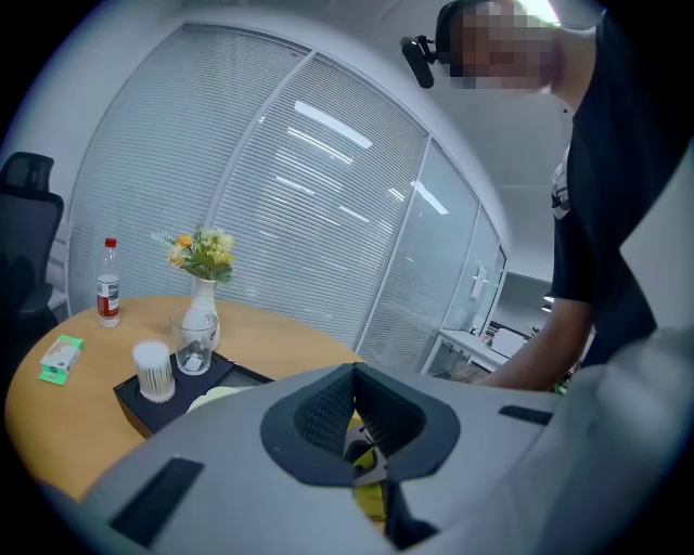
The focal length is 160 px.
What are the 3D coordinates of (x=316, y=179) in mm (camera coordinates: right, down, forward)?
(-175, -544, 799)

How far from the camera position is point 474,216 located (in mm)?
1558

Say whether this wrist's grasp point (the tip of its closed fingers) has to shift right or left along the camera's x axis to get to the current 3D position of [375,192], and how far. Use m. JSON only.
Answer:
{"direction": "right", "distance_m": 0.167}

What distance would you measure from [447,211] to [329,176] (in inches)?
44.65

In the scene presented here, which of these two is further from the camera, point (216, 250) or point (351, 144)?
point (351, 144)

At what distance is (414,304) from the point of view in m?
1.370

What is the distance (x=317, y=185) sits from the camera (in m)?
0.810

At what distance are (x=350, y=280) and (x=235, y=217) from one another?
2.417 feet

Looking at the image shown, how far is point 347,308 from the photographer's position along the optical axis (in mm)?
1076

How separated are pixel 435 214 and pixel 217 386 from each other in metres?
1.601

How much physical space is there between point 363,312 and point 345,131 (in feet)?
3.908

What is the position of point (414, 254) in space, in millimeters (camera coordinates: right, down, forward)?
(524, -199, 1230)

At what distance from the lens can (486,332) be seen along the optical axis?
272.1cm

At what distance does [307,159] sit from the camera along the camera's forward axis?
0.751 metres

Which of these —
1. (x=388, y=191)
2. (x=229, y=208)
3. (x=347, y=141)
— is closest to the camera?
(x=229, y=208)

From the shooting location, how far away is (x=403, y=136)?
37.40 inches

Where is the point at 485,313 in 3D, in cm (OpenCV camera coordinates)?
(251.8, 63.7, 246.5)

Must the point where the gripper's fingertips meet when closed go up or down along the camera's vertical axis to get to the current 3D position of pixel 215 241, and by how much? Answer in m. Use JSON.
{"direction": "up", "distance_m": 0.145}

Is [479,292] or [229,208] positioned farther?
[479,292]

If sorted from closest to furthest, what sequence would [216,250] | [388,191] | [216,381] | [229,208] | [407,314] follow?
[216,381]
[216,250]
[229,208]
[388,191]
[407,314]

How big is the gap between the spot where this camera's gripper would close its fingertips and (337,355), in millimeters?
566

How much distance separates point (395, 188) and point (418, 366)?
73.53 inches

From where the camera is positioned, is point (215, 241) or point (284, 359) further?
point (284, 359)

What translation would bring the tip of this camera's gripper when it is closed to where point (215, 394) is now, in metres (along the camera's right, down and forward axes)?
(-0.216, 0.126, 0.071)

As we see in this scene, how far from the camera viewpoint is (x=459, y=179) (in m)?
1.316

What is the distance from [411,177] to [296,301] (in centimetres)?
118.5

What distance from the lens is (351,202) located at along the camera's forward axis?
3.010 ft
